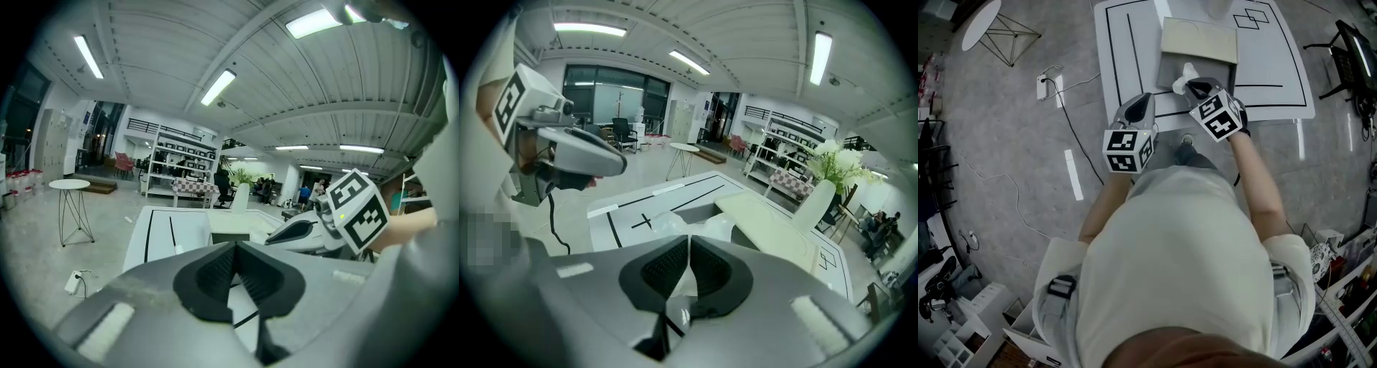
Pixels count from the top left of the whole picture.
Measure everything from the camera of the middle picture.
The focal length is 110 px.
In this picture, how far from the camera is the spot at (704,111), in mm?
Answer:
approximately 4360 millimeters
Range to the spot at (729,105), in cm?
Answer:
approximately 444.8 centimeters
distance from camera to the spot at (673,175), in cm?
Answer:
approximately 210.1 centimeters
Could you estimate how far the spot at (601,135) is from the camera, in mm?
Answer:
approximately 2067 millimeters
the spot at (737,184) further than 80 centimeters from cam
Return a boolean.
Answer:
false
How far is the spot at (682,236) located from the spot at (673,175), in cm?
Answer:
approximately 203.8 centimeters
